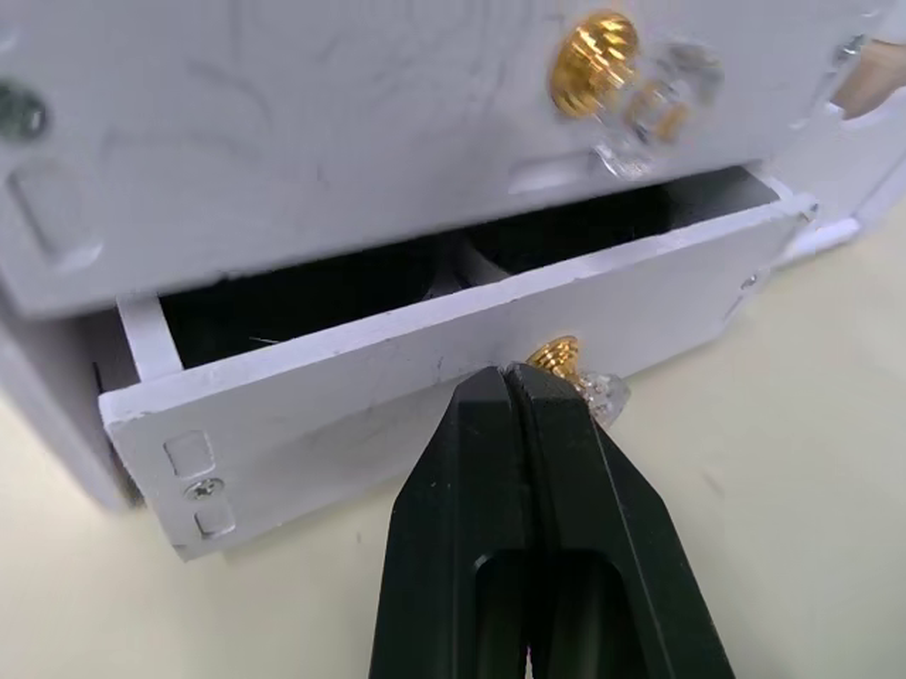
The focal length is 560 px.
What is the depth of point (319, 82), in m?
0.067
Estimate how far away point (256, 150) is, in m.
0.068
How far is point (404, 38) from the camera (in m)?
0.068
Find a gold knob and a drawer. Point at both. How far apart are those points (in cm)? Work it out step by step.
Gold knob: pixel (592, 67), depth ≈ 7.9 cm
Drawer: pixel (237, 444), depth ≈ 8.6 cm
Offset in the image plane ≈ 7.6 cm
Depth offset = 8.6 - 7.9 = 0.7 cm
Total distance = sqrt(offset in the image plane^2 + depth offset^2) = sqrt(7.6^2 + 0.7^2) = 7.6 cm
